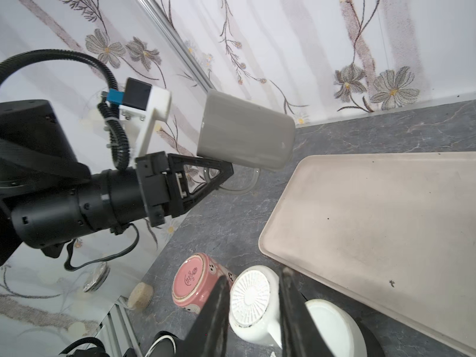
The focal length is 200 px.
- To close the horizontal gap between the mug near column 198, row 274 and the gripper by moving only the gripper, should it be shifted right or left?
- Left.
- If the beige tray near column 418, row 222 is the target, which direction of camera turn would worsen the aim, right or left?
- Left.
